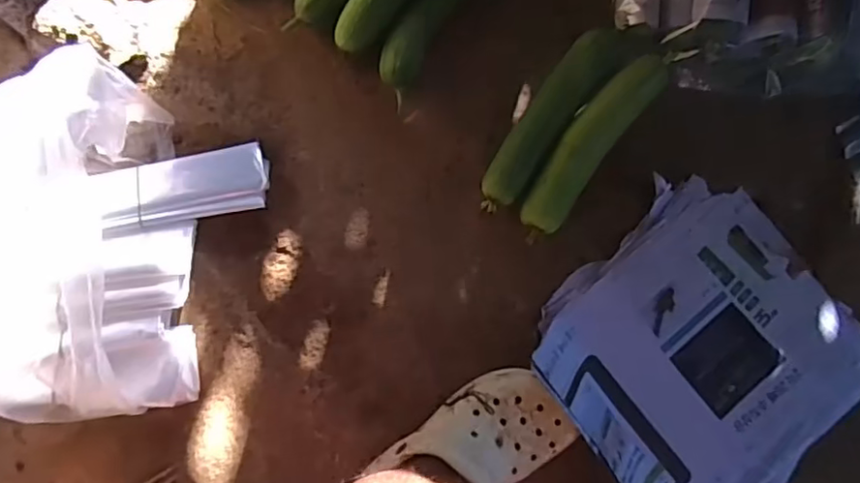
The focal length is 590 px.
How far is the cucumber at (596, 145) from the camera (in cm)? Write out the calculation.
Endpoints: (656, 53), (527, 226)
True size ~ 25.6 cm
Size in the image = sqrt((656 - 527)**2 + (226 - 53)**2) = 216 px
Distance = focal length * true size / size in the image = 590 * 25.6 / 216 = 69.9 cm
